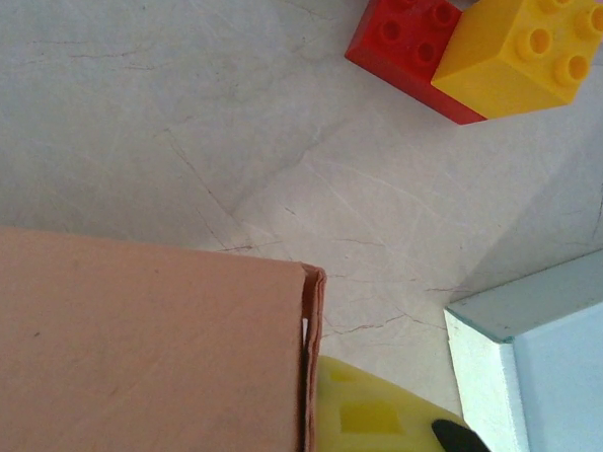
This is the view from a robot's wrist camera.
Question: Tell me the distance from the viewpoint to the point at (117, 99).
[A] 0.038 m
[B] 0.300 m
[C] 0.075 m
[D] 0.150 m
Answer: D

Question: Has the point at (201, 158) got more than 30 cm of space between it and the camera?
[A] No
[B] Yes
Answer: A

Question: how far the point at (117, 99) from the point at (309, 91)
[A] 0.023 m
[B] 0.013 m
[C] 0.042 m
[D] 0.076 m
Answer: D

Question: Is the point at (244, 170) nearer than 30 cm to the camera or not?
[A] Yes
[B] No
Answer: A

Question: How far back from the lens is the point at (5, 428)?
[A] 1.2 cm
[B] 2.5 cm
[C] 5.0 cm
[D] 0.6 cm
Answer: C

